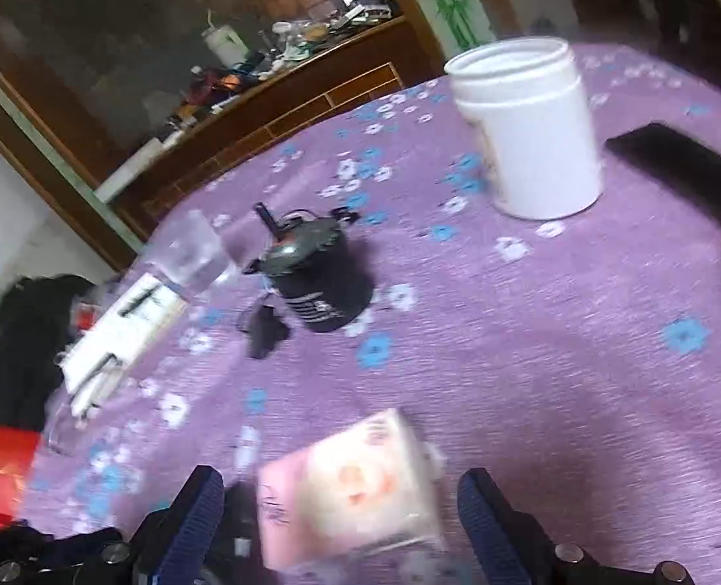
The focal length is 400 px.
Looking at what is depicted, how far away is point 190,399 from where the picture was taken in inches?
10.85

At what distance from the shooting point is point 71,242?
4.885ft

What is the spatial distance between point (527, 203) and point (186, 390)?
0.920 ft

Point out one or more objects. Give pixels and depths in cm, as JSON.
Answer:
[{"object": "pink tissue pack", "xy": [352, 492], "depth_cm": 14.3}]

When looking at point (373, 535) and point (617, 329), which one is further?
point (617, 329)

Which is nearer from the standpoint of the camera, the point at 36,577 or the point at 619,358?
the point at 36,577

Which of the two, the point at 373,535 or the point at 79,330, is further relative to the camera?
the point at 79,330

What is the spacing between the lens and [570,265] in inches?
8.07

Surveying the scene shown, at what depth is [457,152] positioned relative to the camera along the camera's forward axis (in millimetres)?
360

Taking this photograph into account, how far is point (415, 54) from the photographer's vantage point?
99.3 centimetres

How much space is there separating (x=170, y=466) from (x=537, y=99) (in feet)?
1.059

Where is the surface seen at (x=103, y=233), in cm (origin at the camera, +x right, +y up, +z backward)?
(-109.2, 30.3, -147.5)

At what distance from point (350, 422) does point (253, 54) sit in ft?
4.210

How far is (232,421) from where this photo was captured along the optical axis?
0.782 ft

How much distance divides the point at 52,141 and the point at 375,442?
5.291 feet

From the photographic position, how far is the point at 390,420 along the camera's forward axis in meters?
0.160

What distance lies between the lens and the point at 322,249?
0.758 feet

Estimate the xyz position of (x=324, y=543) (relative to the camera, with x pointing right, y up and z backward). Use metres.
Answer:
(-0.013, -0.096, -0.132)
